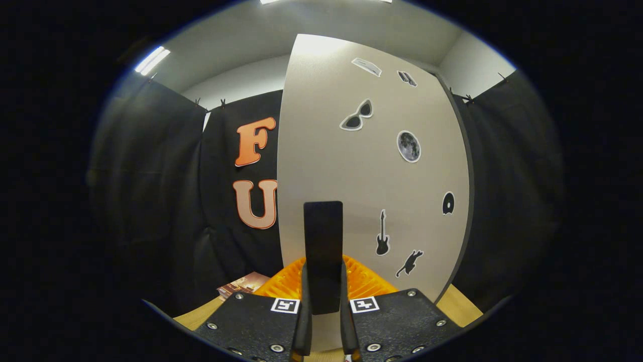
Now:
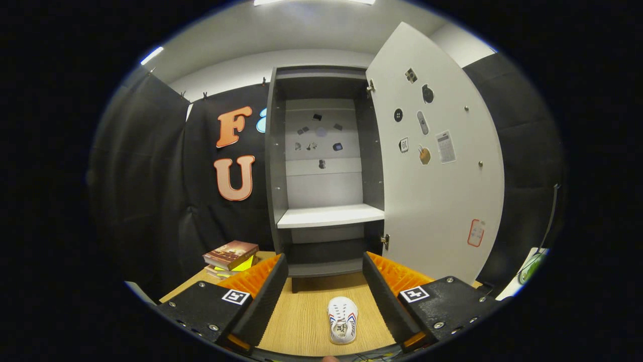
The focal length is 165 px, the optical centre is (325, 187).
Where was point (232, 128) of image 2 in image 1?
[253, 144]
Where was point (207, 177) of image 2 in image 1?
[227, 197]
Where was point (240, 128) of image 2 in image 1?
[262, 144]
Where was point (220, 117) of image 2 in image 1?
[239, 130]
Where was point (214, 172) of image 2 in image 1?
[234, 194]
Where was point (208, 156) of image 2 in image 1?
[227, 175]
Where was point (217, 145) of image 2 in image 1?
[236, 163]
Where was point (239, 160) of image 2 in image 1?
[261, 184]
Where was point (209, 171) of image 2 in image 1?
[228, 192]
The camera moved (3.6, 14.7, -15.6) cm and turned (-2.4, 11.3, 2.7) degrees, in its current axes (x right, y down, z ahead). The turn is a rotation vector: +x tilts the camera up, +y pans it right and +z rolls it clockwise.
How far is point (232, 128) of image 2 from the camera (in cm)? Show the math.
Match in image 1: (253, 144)
Lens distortion: too large to triangulate
Estimated depth ~ 85.7 cm
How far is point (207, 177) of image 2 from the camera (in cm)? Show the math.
Match in image 1: (227, 197)
Lens distortion: too large to triangulate
Estimated depth ~ 85.4 cm
